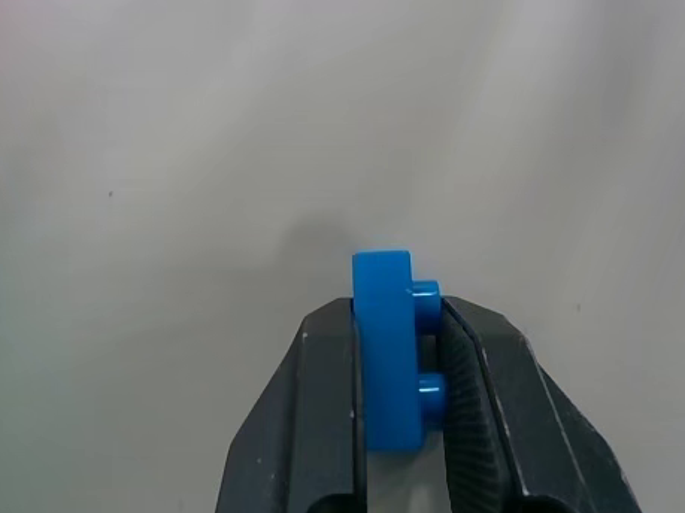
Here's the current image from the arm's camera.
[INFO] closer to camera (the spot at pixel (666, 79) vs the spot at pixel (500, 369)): the spot at pixel (500, 369)
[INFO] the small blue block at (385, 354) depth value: 89 millimeters
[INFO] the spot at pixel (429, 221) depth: 111 millimeters
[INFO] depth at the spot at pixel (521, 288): 103 millimeters
